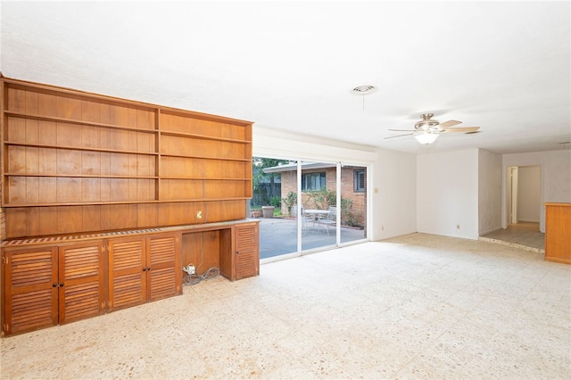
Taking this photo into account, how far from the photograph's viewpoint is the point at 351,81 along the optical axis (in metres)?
2.67

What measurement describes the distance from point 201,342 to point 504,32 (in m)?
3.29

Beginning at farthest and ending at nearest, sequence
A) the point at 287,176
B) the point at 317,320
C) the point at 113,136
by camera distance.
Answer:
the point at 287,176 → the point at 113,136 → the point at 317,320

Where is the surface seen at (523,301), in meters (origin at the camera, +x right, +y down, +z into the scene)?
(2.80, 1.32, 3.23)

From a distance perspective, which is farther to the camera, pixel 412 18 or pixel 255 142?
pixel 255 142

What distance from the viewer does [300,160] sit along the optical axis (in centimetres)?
523

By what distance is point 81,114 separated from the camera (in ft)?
10.3

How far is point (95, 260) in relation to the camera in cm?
288

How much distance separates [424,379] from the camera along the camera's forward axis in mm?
1945

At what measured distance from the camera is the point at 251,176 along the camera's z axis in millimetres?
4395

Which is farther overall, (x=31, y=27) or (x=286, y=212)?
(x=286, y=212)

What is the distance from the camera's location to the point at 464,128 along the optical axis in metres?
3.50

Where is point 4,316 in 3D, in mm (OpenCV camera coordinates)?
(-2536, 1141, 2484)

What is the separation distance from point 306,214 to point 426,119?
2.89 metres

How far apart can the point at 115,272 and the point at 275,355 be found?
77.9 inches

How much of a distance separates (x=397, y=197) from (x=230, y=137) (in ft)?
16.6

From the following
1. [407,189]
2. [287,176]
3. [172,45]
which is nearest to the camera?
[172,45]

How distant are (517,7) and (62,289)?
4233 mm

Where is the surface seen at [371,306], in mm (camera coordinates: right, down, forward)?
(980, 1325, 3129)

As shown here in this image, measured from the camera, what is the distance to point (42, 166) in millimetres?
2951

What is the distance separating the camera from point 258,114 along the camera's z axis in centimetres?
386

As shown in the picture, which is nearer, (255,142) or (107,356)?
(107,356)

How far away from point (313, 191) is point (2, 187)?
453 centimetres
